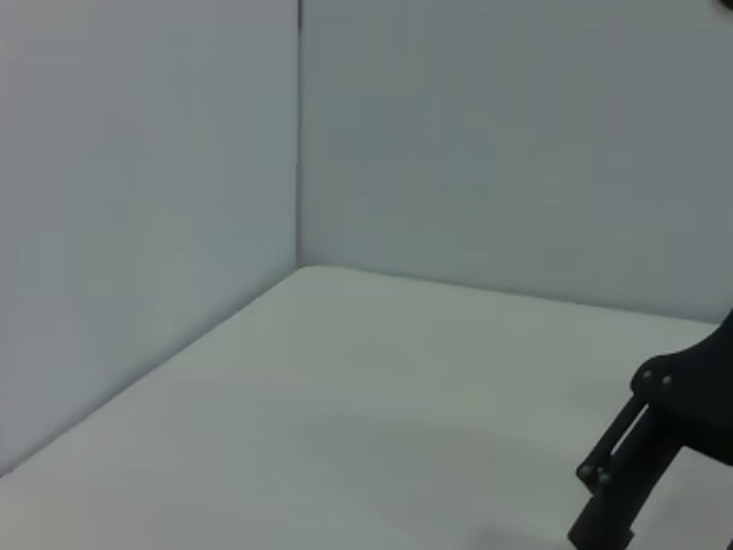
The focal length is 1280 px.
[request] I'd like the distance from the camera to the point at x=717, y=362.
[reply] Roughly 47 centimeters.
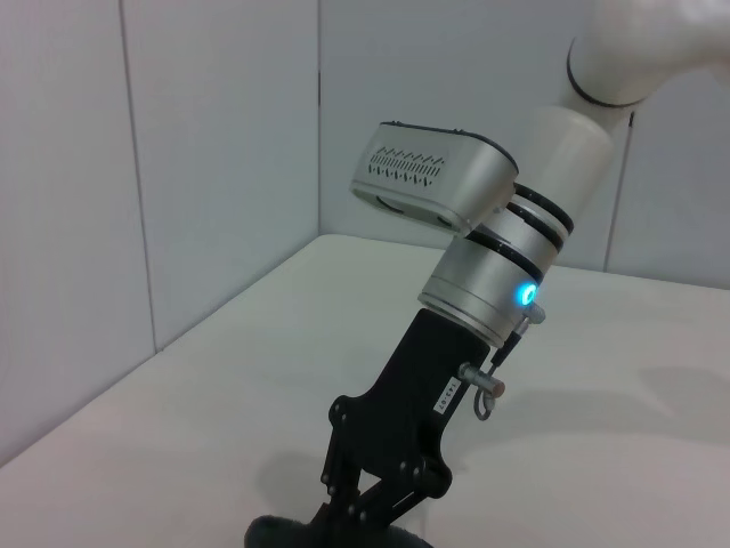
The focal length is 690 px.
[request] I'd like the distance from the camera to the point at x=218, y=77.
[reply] Roughly 69 centimeters.
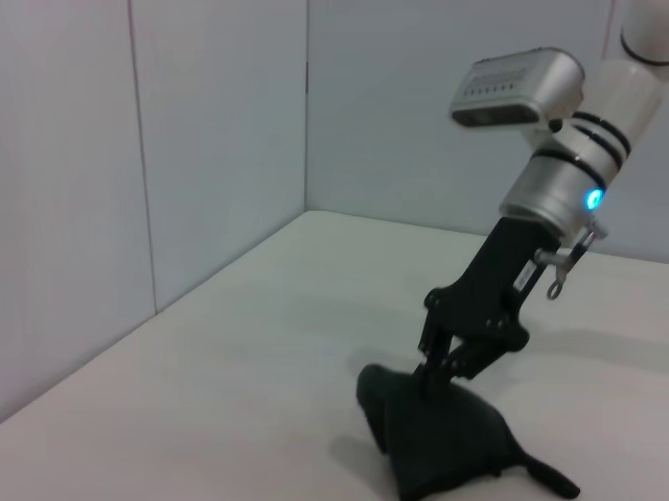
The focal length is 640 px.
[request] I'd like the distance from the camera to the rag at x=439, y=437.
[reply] Roughly 44 centimeters.
